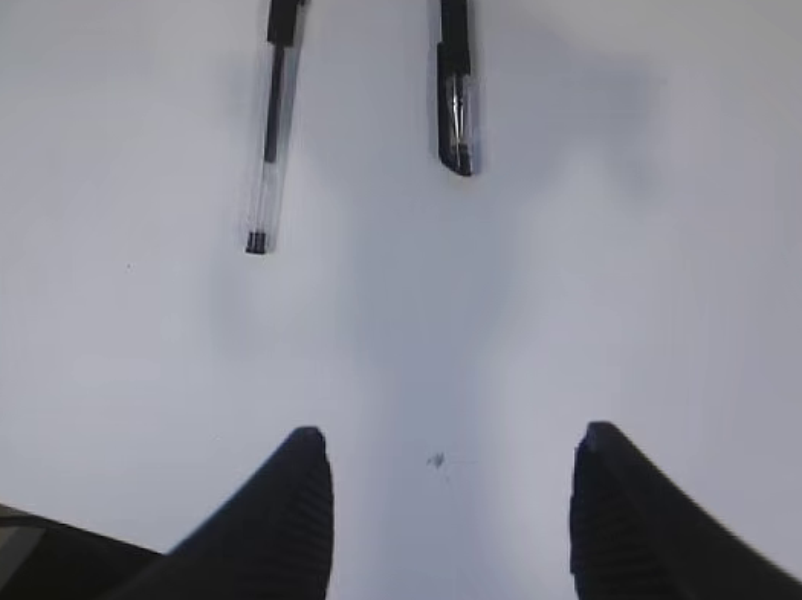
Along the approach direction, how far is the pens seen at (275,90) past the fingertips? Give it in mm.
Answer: About 208 millimetres, forward only.
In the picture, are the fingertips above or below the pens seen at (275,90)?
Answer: The fingertips appear below the pens seen at (275,90) in the picture.
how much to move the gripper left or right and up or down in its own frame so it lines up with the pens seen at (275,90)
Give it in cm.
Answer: It's 6.4 centimetres left and 2.2 centimetres up in the gripper's frame.
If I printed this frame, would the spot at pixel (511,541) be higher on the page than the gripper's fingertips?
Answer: No.
